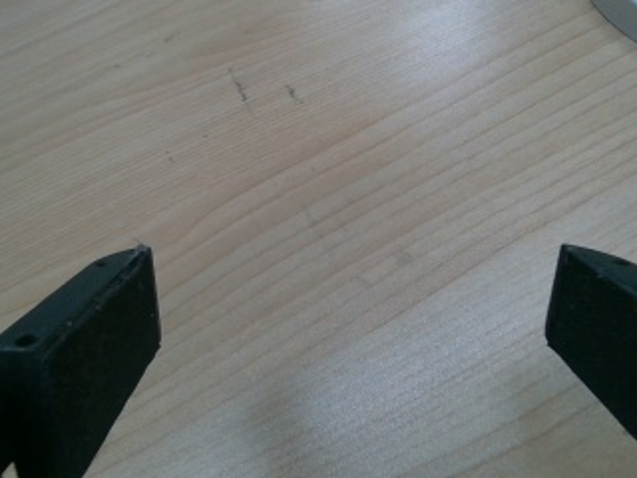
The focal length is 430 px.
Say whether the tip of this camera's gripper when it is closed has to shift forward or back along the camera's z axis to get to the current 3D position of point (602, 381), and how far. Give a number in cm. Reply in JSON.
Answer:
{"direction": "back", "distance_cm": 3.9}

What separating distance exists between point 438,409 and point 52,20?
342 mm

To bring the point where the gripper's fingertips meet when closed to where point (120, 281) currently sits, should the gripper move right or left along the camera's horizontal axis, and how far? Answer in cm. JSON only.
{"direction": "left", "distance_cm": 4.3}

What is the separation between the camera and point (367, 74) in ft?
0.653

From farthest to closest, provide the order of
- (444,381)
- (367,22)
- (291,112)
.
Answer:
(367,22), (291,112), (444,381)

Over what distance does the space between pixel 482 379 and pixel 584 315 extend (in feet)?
0.177

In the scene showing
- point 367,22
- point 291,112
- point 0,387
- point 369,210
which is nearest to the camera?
point 0,387

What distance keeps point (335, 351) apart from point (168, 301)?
6.5 cm

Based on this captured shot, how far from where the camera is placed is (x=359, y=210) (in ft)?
0.530

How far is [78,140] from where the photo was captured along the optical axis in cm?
21.6

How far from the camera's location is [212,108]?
208mm

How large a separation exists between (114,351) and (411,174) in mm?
122

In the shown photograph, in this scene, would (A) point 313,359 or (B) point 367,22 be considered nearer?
(A) point 313,359

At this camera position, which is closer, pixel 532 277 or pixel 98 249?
pixel 532 277

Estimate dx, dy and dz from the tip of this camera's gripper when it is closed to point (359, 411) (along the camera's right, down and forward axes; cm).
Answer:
(0.6, 4.2, 1.1)

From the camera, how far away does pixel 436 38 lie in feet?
0.667

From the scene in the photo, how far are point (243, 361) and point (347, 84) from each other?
0.131 meters

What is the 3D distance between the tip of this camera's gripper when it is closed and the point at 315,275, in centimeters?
3.8

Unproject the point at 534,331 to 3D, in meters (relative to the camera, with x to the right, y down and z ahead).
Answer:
(0.063, 0.027, 0.128)

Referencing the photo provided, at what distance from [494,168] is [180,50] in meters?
0.182

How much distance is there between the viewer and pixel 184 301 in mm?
155

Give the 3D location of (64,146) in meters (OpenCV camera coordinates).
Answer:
(-0.130, -0.047, 0.216)

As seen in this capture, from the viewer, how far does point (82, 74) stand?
248 millimetres

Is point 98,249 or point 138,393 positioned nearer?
point 138,393

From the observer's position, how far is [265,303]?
149 mm

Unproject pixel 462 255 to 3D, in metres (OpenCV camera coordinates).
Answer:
(0.048, 0.006, 0.144)

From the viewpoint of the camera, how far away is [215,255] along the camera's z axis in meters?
0.163
